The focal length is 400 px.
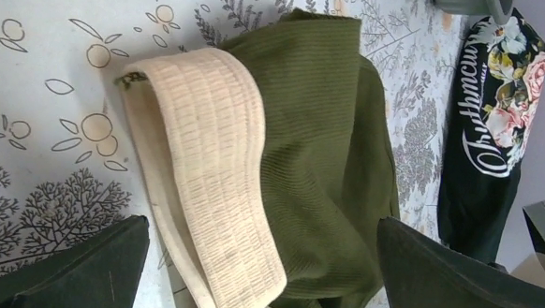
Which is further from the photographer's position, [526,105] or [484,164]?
[526,105]

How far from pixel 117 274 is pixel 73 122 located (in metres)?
0.052

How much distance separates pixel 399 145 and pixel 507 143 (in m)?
0.226

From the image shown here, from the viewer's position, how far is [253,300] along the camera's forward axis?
0.181m

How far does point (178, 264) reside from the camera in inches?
6.47

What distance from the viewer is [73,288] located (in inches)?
3.59

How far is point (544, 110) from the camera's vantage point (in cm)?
58.9

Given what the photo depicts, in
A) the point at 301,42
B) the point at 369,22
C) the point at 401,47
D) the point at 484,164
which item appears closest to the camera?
the point at 301,42

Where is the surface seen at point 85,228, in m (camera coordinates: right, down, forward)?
(-0.065, 0.026, 0.138)

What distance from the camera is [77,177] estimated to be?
13.4cm

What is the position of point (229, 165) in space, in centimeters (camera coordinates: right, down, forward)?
(-1.7, 0.5, 16.1)

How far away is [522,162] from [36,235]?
0.688 m

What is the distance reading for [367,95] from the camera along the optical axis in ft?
0.775

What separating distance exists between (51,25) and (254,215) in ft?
0.341

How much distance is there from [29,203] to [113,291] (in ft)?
0.128

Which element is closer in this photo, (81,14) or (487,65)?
(81,14)

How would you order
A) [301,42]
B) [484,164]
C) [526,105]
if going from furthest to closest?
1. [526,105]
2. [484,164]
3. [301,42]

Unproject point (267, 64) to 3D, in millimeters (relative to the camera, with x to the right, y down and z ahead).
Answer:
(-2, -35, 160)

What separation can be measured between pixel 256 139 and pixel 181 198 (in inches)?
1.48

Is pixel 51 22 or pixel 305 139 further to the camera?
pixel 305 139

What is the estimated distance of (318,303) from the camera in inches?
9.61

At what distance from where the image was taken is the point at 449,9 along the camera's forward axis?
1.342ft

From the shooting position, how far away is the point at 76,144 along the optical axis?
13.3cm
